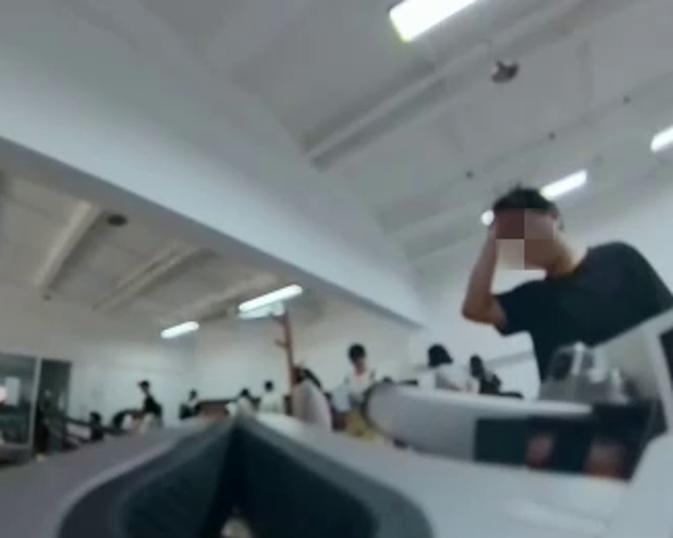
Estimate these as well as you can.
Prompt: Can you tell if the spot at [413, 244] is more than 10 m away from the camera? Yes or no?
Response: No.

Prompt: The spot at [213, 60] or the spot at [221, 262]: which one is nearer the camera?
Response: The spot at [213, 60].

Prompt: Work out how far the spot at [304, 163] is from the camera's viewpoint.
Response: About 2.82 m.

